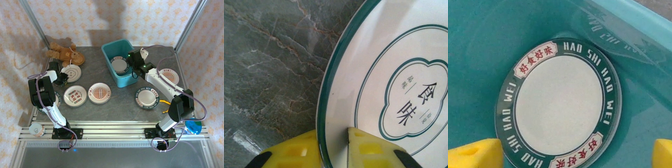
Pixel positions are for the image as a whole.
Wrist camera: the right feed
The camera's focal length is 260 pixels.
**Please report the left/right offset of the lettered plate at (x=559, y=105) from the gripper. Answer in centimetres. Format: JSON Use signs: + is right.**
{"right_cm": -2.3}

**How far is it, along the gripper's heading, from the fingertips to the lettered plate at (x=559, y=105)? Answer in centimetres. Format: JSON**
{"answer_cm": 20.5}

